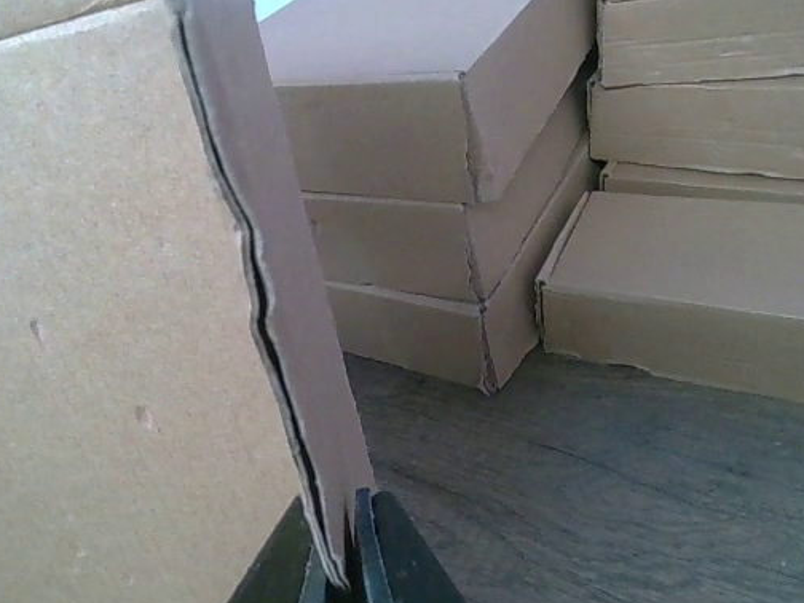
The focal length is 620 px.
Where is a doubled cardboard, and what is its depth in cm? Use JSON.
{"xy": [774, 128], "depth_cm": 34.0}
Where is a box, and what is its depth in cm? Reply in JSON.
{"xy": [693, 289], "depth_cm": 30.7}
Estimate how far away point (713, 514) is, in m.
0.273
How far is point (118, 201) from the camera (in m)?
0.119
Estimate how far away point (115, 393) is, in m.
0.140
